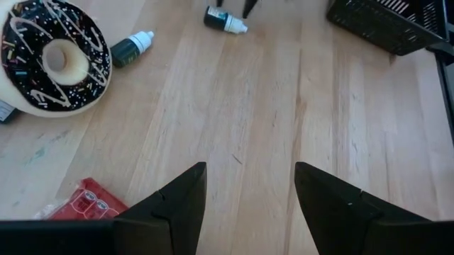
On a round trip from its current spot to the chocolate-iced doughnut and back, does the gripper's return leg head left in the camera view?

No.

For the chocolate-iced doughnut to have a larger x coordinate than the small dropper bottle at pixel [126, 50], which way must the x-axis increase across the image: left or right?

Left.

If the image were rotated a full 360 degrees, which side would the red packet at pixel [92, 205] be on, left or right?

Left.

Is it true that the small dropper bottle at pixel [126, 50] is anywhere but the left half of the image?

No.

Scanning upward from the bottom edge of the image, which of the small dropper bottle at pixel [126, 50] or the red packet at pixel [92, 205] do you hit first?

The red packet.

